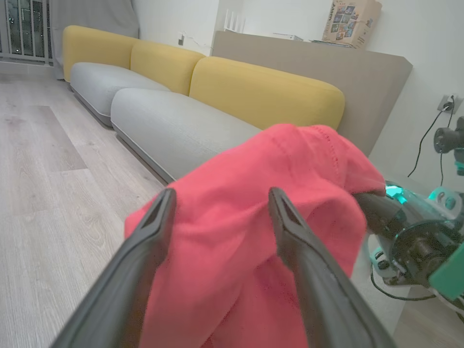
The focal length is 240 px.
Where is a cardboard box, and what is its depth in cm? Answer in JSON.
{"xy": [352, 21], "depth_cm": 136.2}
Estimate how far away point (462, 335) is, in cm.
76.4
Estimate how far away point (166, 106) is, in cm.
130.0
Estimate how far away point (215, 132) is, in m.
1.061
